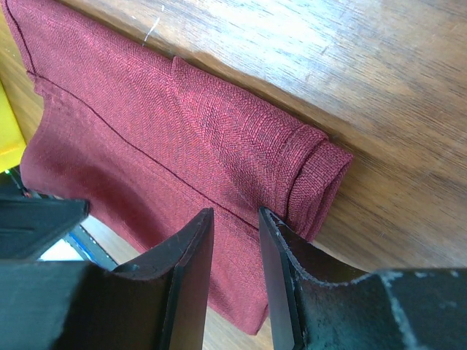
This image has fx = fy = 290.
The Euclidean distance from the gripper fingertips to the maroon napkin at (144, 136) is 0.080 m.
